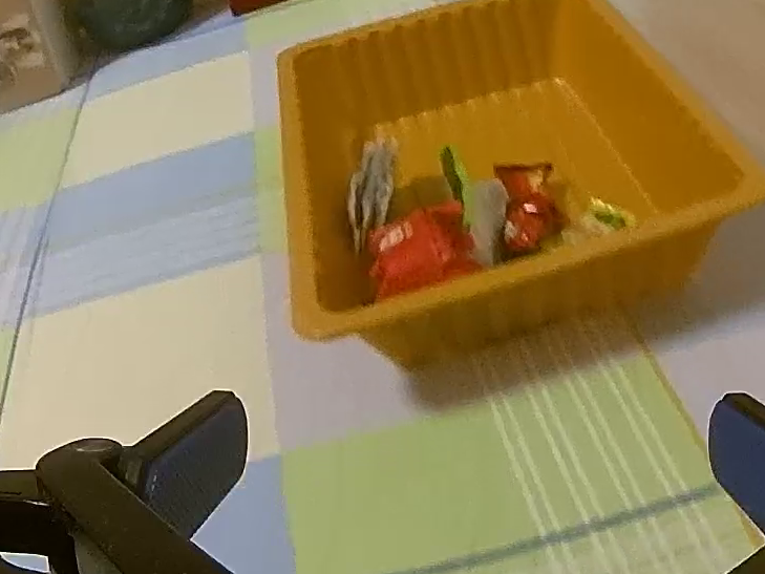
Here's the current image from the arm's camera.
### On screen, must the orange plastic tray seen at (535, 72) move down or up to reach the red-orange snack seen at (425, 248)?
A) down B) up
A

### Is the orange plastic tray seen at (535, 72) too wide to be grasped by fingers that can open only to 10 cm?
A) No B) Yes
B

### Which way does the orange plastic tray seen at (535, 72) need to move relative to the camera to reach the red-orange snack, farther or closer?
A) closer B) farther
A

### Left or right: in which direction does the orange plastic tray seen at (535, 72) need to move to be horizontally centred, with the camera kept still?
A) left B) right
A

